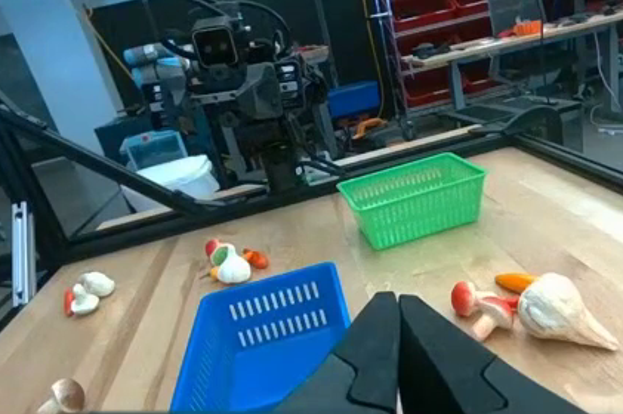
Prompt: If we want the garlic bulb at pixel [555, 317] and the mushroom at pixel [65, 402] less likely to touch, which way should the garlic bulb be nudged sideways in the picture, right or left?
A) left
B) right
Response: B) right

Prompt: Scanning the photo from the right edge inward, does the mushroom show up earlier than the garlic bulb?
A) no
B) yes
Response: A) no

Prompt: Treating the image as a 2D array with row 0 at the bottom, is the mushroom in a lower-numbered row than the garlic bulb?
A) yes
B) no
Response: A) yes

